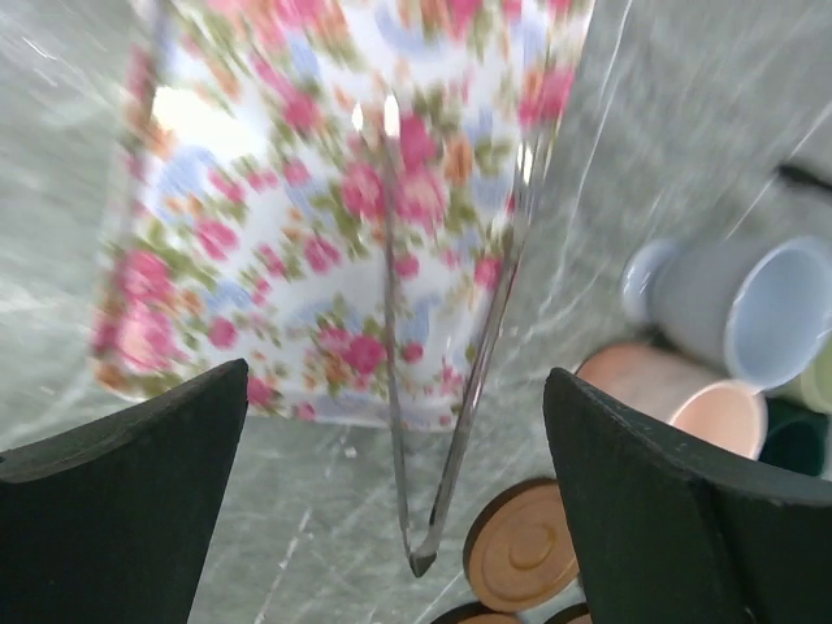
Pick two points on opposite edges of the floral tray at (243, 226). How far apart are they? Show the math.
Actual size ≈ 21.4 cm
Opposite edges: (116, 169), (514, 218)
Size in the image = √((514 − 116)² + (218 − 169)²) = 401 px
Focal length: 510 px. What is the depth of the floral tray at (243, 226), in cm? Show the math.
Depth = focal length × actual size / size in the image = 510 × 21.4 / 401 = 27.2 cm
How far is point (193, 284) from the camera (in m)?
0.26
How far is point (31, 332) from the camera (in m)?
0.24
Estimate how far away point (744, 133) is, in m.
0.36
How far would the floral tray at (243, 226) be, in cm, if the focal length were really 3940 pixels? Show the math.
Depth = focal length × actual size / size in the image = 3940 × 21.4 / 401 = 210.3 cm
